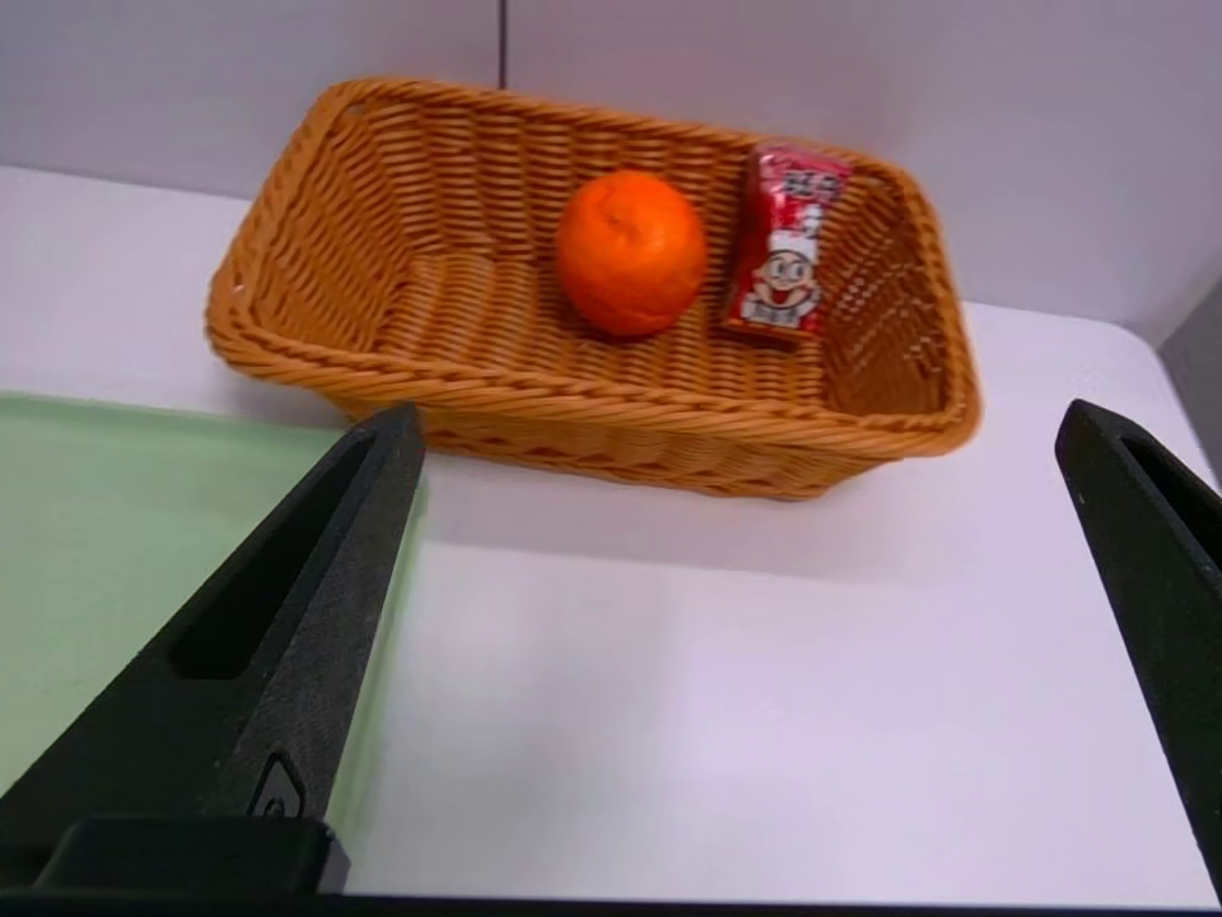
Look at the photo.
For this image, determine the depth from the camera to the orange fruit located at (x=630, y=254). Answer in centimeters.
36.3
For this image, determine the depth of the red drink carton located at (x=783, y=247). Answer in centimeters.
38.2
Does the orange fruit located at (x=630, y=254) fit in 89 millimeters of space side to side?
yes
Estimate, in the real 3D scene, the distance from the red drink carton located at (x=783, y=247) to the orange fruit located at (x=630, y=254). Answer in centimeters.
7.2
